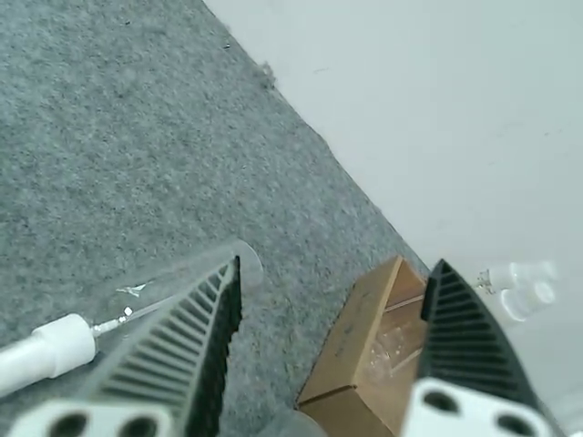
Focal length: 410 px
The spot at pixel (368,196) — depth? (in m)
0.51 metres.
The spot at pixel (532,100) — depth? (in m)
0.41 metres.
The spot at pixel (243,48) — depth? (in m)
0.50 metres.
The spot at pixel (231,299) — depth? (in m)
0.11 metres.
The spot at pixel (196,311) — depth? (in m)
0.10 metres.
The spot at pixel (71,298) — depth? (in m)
0.21 metres.
